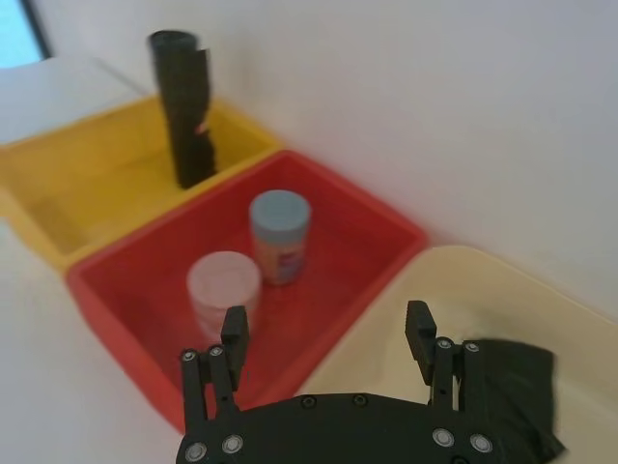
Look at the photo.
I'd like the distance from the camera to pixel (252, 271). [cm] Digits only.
27.8
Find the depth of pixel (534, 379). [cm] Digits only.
28.5
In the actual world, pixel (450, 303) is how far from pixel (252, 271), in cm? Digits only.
19.9
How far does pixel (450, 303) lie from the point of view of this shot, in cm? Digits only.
36.2
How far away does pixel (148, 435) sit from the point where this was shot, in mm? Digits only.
274
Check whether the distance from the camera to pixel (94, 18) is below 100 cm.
yep
